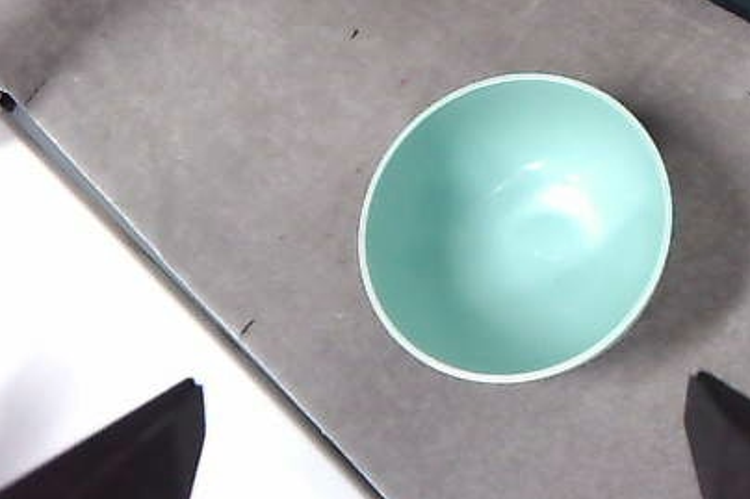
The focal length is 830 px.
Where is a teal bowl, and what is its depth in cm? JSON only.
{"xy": [515, 217], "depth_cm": 36.3}
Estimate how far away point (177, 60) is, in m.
0.47
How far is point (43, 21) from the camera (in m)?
0.52
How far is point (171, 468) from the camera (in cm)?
10.9
